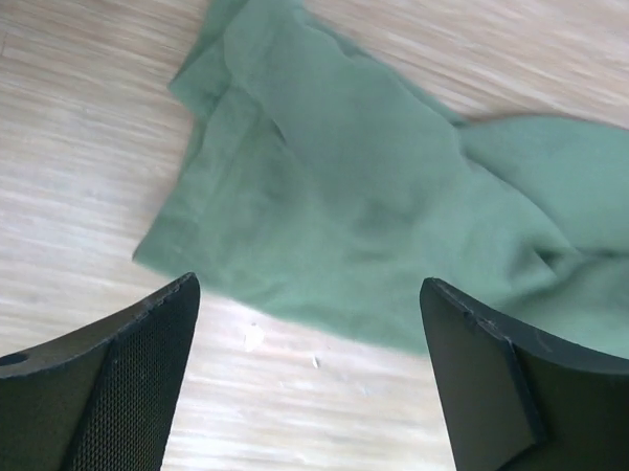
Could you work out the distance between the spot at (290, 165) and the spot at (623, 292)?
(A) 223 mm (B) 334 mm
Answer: A
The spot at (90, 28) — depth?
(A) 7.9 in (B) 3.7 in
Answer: A
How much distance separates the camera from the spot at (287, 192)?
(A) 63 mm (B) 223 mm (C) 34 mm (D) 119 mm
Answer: B
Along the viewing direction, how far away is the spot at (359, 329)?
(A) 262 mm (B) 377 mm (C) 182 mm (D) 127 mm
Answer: A
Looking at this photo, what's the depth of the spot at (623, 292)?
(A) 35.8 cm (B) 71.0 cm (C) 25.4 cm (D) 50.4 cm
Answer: C
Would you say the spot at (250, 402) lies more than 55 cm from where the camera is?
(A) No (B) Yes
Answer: A
